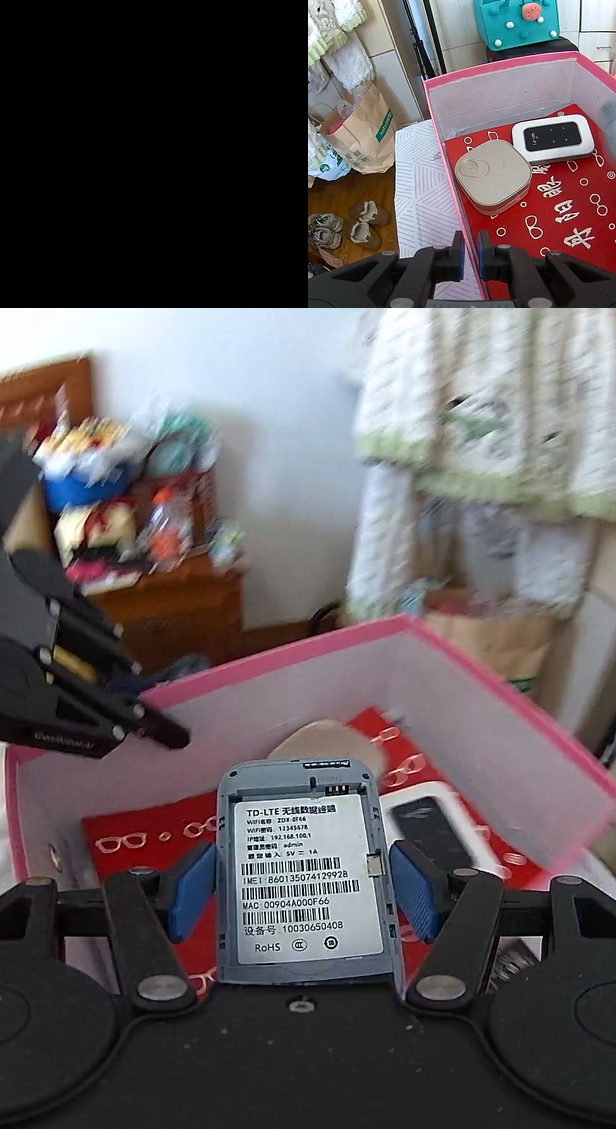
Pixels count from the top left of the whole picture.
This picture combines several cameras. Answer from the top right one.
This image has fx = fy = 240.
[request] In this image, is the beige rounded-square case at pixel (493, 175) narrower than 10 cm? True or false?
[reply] true
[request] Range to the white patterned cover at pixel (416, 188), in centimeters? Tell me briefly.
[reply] 27.4 cm, roughly.
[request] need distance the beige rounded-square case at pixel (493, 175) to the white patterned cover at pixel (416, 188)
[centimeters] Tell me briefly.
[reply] Around 9.3 cm.
